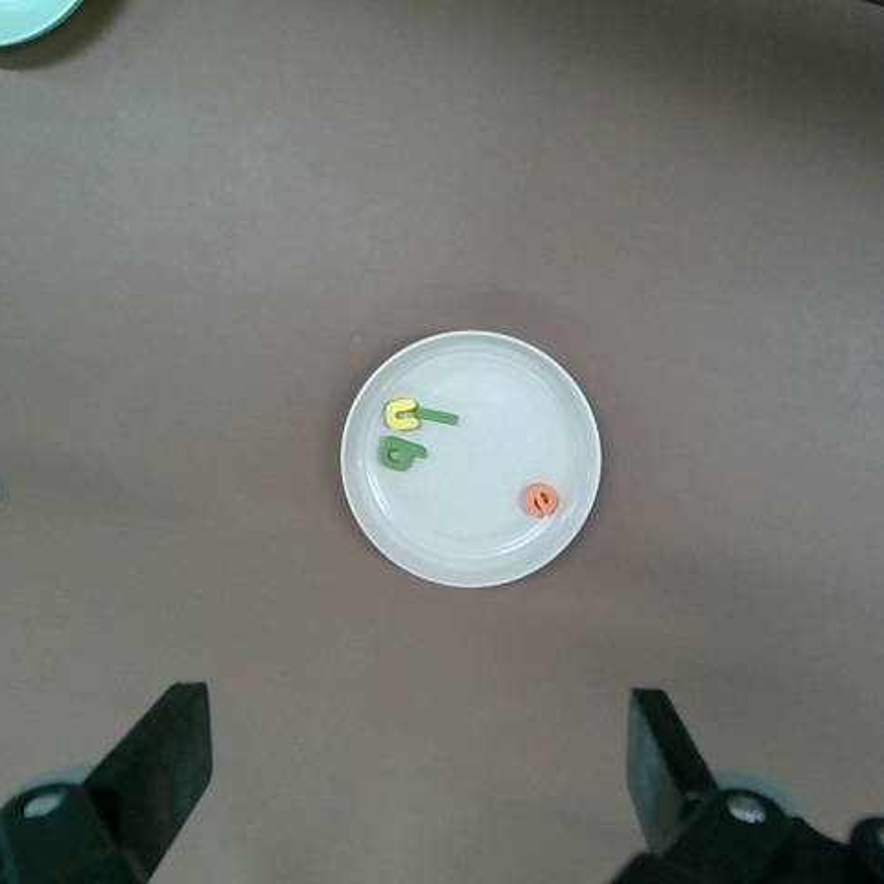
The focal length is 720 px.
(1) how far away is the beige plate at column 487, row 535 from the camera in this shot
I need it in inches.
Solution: 22 inches.
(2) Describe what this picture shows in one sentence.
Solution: A pale round plate holding a few small colourful letter shapes sits on a plain brownish surface, with dark gripper fingers at the bottom edge.
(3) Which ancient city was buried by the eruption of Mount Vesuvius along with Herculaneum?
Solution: Pompeii
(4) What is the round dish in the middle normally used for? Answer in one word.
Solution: Eating
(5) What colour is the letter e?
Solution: The letter e is orange.
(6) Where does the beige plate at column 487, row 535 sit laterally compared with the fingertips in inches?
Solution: 1 inch to the right.
